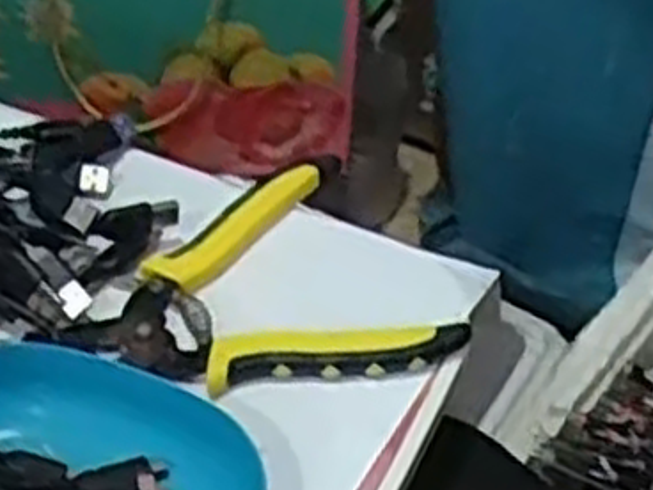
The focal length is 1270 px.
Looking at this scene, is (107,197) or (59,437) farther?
(107,197)

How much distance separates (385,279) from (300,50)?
0.397 meters

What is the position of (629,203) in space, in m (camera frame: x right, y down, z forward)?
(0.228, -0.031, 0.979)

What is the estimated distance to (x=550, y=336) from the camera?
34.84 inches

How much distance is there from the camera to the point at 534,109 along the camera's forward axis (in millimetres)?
948

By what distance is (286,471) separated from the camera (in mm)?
473

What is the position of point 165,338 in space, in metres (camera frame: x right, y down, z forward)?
(-0.063, 0.036, 0.495)

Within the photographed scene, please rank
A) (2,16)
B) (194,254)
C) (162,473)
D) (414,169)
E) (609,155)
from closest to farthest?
(162,473), (194,254), (2,16), (609,155), (414,169)

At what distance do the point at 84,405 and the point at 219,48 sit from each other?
487 mm

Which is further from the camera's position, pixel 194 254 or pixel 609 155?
pixel 609 155

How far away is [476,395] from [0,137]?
45.3 centimetres

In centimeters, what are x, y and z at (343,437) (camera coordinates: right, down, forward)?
(0.6, 7.3, 48.2)

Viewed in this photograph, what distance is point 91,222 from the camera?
0.514 meters

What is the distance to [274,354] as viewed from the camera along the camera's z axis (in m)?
0.484

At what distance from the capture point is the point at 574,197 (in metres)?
0.988

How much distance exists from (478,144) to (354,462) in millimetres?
538

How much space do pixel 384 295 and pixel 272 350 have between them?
0.075m

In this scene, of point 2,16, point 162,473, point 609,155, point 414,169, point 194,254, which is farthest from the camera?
point 414,169

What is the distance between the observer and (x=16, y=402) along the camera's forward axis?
1.477 feet

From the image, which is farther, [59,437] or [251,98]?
[251,98]

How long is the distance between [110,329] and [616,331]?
15.56 inches

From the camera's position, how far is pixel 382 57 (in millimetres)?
1124

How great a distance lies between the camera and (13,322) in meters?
0.493
